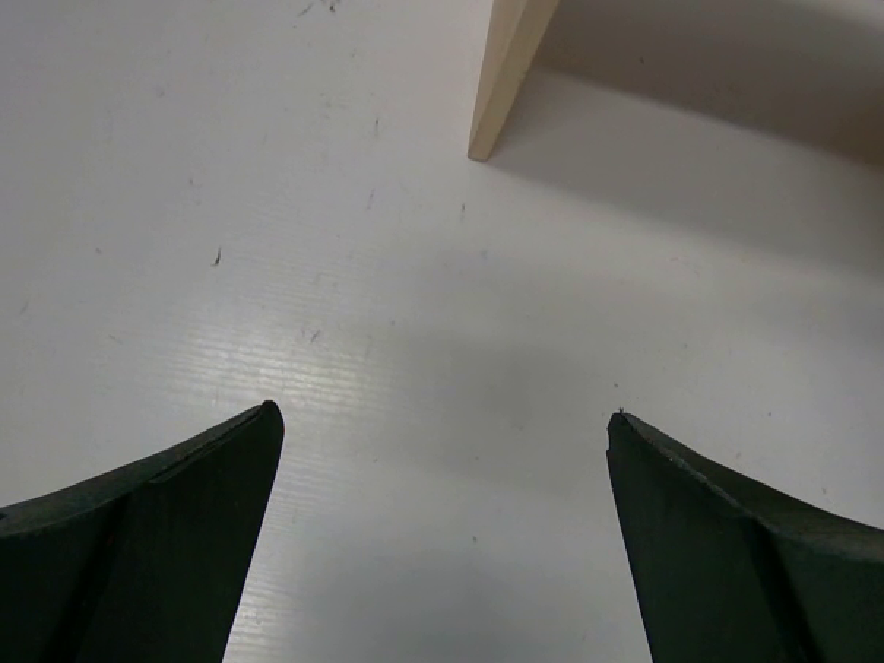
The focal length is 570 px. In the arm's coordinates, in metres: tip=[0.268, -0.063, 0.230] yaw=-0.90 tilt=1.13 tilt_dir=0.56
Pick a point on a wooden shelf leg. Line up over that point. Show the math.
Wooden shelf leg: pixel (517, 21)
Spot straight below the gripper: (377, 462)
Gap right in the image ≈ 0.049 m
Gap up in the image ≈ 0.213 m
Image right, in the arm's axes = (cos(yaw), sin(yaw)) = (cos(-0.90), sin(-0.90)) = (0.622, -0.783)
Image up, in the arm's axes = (-sin(yaw), cos(yaw)) = (0.783, 0.622)
Move = gap right × image right + gap up × image up = 0.049 × (0.622, -0.783) + 0.213 × (0.783, 0.622) = (0.197, 0.094) m
Goal = tip + move = (0.268, -0.063) + (0.197, 0.094) = (0.465, 0.031) m
Distance to move = √(0.197² + 0.094²) = 0.218 m
Lined up before the move (within 0.02 m)? 0.218 ≥ 0.02, so no
